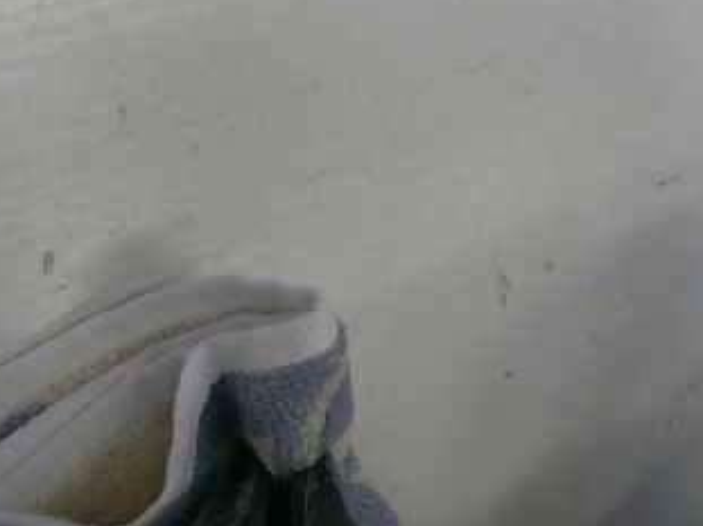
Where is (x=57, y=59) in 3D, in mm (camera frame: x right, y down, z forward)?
(-46, -32, 139)

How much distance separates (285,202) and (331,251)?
0.01m

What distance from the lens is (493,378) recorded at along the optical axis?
0.20 metres

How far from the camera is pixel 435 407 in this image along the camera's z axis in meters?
0.19

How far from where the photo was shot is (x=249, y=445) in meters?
0.13

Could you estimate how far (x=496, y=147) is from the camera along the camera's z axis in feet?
0.63

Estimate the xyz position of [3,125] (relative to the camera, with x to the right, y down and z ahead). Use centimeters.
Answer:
(-5.3, -2.1, 13.4)

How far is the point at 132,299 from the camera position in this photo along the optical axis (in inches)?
5.83

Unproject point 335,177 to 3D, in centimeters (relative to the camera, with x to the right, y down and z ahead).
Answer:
(-0.3, -1.6, 17.0)

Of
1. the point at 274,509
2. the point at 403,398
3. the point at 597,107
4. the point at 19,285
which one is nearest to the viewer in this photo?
the point at 274,509

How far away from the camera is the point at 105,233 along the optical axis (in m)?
0.14

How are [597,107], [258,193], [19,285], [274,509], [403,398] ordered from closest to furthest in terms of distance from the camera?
[274,509], [19,285], [258,193], [403,398], [597,107]

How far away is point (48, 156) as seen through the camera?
0.14 meters

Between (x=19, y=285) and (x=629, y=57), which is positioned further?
(x=629, y=57)

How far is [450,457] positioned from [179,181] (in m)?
0.09

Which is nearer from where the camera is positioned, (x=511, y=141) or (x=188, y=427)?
(x=188, y=427)

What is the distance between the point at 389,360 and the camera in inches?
7.12

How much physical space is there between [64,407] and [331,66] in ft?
0.26

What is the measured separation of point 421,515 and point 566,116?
9.6cm

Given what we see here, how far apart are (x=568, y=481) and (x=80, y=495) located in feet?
0.41

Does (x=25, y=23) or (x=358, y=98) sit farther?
(x=358, y=98)

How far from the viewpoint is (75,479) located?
0.460ft

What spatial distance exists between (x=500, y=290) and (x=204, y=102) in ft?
0.27
